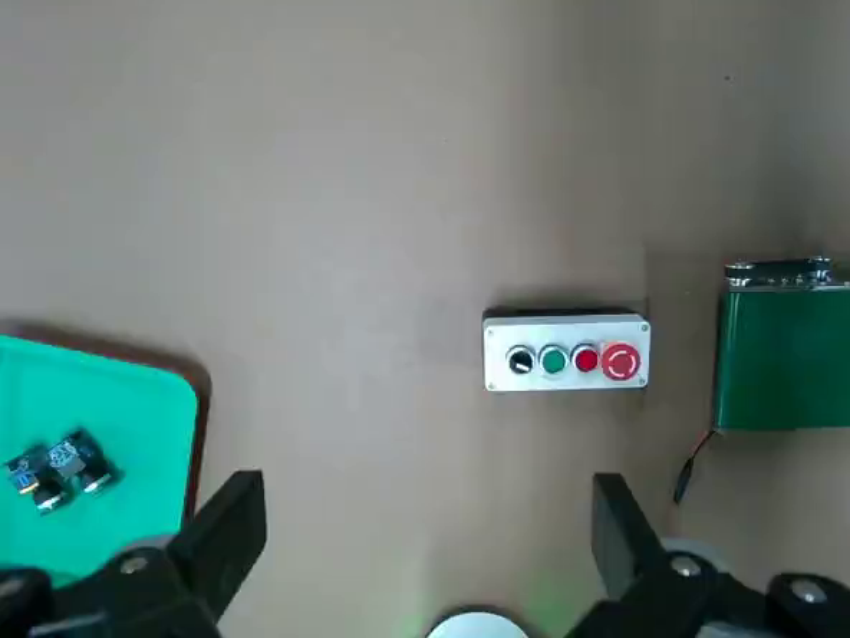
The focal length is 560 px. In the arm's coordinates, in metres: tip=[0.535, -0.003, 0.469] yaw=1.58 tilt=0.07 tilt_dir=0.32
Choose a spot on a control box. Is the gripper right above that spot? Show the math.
Control box: pixel (547, 351)
Spot straight below the gripper: (452, 264)
Error right in the picture ≈ 0.097 m
Error up in the picture ≈ -0.080 m
Picture right, in the arm's axes = (cos(yaw), sin(yaw)) = (cos(1.58), sin(1.58)) = (-0.009, 1.000)
Picture up, in the arm's axes = (-sin(yaw), cos(yaw)) = (-1.000, -0.009)
Move = error right * picture right + error up * picture up = 0.097 * (-0.009, 1.000) + (-0.080) * (-1.000, -0.009) = (0.079, 0.098) m
Target = tip + move = (0.535, -0.003) + (0.079, 0.098) = (0.614, 0.095) m
Length of the move = sqrt(0.079^2 + 0.098^2) = 0.126 m
Lined up (within 0.02 m)? 0.126 >= 0.02, so no
